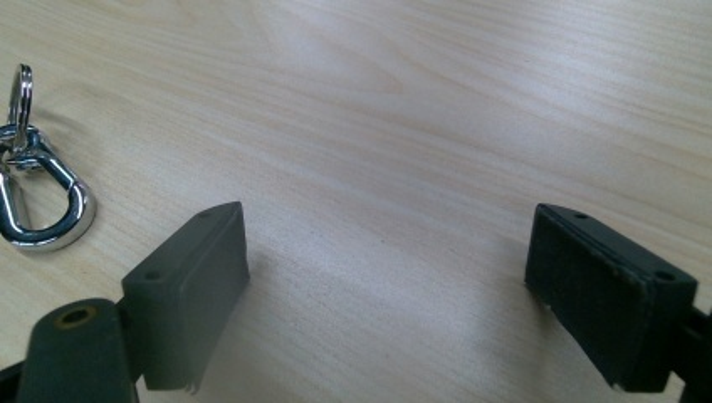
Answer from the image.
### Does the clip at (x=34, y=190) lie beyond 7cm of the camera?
Yes.

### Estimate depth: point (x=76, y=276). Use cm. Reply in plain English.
The depth of point (x=76, y=276) is 10.2cm.

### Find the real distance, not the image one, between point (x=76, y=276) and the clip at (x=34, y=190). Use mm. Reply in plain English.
The distance from point (x=76, y=276) to the clip at (x=34, y=190) is 36mm.

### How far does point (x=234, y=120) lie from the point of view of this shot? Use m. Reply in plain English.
The distance between the lens and point (x=234, y=120) is 0.130m.

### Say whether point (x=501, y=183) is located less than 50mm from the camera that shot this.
No.

